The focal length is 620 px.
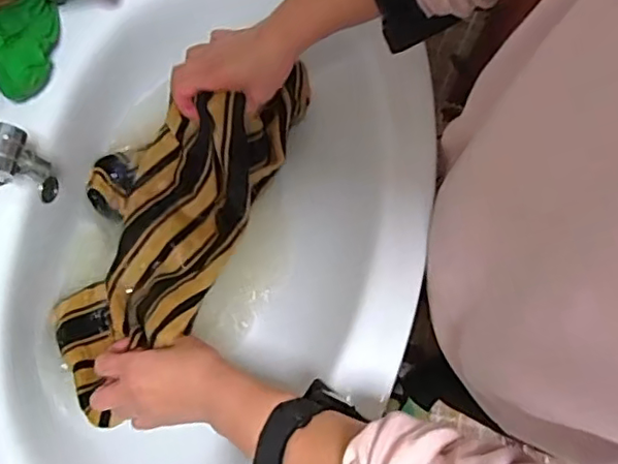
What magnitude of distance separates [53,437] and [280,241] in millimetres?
302

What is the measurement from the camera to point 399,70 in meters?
0.625

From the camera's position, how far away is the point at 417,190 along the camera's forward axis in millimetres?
610

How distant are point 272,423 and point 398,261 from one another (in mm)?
230

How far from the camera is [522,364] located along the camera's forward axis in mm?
355

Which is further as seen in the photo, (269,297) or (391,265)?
(269,297)

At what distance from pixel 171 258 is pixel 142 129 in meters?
0.204

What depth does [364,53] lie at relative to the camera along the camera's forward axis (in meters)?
0.656

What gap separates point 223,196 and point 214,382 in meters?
0.218

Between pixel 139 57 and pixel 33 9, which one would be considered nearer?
pixel 33 9

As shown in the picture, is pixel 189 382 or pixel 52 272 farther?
pixel 52 272

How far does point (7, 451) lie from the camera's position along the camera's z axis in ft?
1.881

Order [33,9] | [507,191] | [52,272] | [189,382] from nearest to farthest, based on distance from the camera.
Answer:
[507,191] < [189,382] < [33,9] < [52,272]

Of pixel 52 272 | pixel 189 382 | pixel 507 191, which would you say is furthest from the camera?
pixel 52 272

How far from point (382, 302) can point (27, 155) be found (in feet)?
1.139

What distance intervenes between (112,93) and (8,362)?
31.1 cm

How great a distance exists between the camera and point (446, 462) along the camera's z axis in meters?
0.370

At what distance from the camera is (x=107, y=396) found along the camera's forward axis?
53.2cm

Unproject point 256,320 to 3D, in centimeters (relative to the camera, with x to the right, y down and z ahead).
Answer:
(-5.7, 9.6, 66.3)

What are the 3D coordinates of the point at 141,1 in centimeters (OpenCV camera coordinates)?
(-17.9, -24.7, 66.5)

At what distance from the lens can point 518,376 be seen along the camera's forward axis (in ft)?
1.157

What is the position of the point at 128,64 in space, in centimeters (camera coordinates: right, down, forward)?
(-20.3, -18.8, 69.8)

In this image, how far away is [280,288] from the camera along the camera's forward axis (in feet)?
2.202
